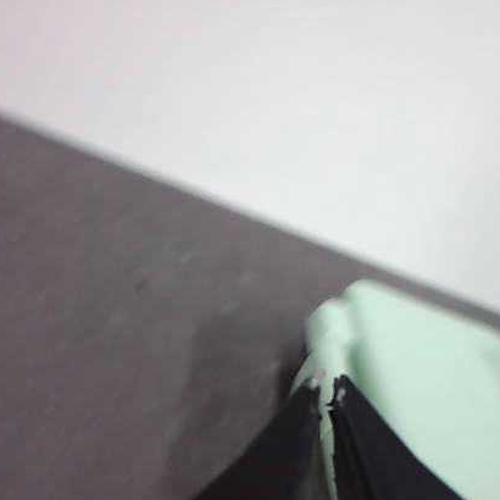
In tool terms, how much left/right and up/down until the tool tip points at the flat griddle cover seen at [465, 395]? Measure in inches. Answer in a sentence.

Before approaching the flat griddle cover seen at [465, 395], the arm must first move 3.3 inches to the right and 5.0 inches down.

The flat griddle cover seen at [465, 395]: how far in front of the fingers, along the direction the hand points? Measure in inches. Answer in a sentence.

The fingertips would draw even with the flat griddle cover seen at [465, 395] after a forward move of 7.3 inches.

